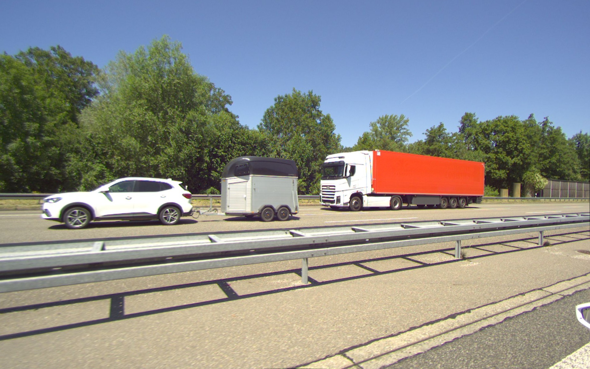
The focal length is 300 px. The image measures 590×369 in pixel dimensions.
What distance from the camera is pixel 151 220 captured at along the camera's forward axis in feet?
34.5

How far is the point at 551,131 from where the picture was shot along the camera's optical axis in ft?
188

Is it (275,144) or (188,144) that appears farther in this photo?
(275,144)

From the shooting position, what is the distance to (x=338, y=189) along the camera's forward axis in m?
22.0

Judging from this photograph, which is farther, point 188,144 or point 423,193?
point 423,193

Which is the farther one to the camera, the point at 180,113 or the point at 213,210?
the point at 180,113

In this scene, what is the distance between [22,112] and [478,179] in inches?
1356

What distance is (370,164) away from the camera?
68.0 feet

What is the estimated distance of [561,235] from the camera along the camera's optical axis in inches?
388

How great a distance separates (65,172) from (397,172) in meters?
23.0

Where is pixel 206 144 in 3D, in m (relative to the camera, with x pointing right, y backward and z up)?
(-7.18, -24.08, 3.25)

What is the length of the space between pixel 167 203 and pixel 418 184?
61.2 ft

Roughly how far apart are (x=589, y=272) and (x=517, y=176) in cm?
6103

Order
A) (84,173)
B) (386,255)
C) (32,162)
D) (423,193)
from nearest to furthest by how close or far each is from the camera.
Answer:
1. (386,255)
2. (32,162)
3. (84,173)
4. (423,193)

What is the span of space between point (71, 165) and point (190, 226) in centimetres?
1608

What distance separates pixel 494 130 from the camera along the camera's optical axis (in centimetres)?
5088

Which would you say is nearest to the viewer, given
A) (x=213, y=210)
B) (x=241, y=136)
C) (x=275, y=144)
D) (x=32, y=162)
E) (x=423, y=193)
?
(x=213, y=210)

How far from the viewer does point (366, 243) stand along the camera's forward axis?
4858mm

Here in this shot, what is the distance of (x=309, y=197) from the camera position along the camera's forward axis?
14.0 meters

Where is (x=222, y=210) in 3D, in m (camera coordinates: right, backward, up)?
(-2.92, -11.88, -0.90)

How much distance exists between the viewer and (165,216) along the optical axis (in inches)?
429

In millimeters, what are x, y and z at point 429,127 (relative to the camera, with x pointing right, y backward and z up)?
(22092, -50506, 9575)

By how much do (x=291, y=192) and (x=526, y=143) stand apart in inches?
2125
